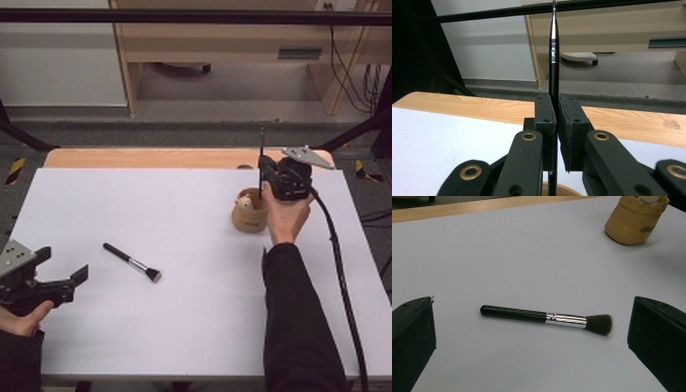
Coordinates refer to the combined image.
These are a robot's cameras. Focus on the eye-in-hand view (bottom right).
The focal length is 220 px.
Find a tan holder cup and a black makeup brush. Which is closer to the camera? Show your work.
Tan holder cup: at (634, 217), depth ≈ 36.3 cm
Black makeup brush: at (547, 319), depth ≈ 24.5 cm
Depths: 24.5 < 36.3
Answer: black makeup brush
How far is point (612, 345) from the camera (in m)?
0.238
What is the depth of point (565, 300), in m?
0.281
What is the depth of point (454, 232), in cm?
37.0
